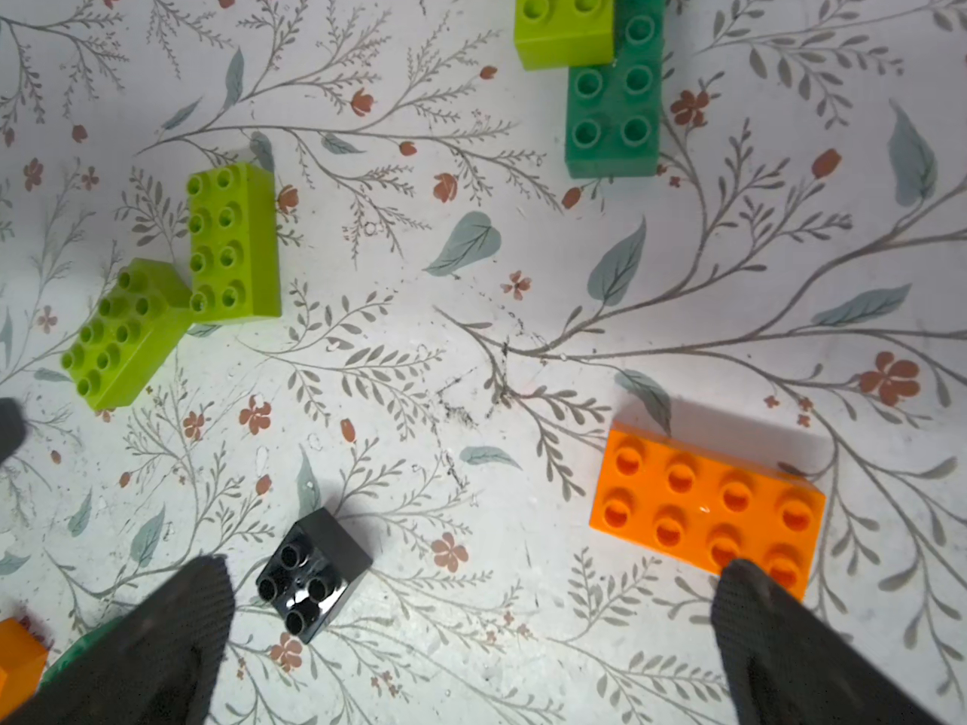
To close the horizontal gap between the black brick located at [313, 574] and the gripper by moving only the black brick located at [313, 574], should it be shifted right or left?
right

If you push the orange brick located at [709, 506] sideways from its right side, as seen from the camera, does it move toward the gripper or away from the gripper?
toward the gripper

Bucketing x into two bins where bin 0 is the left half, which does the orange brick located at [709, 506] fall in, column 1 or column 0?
column 1

